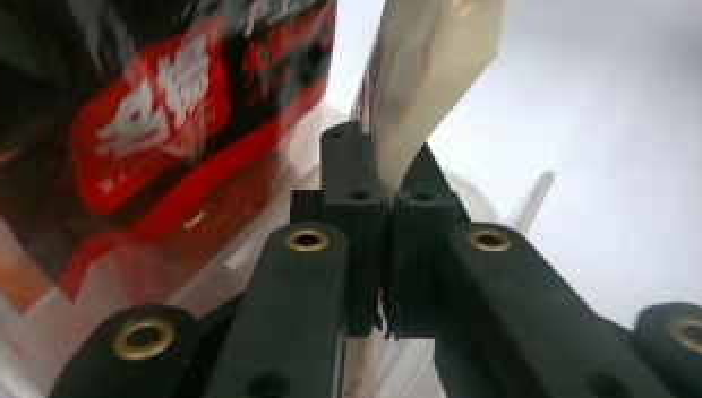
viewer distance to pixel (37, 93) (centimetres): 6.9
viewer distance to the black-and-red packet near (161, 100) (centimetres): 9.6
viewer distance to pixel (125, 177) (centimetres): 9.9
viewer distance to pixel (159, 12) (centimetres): 8.3
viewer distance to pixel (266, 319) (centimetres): 6.1
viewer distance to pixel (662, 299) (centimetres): 23.4
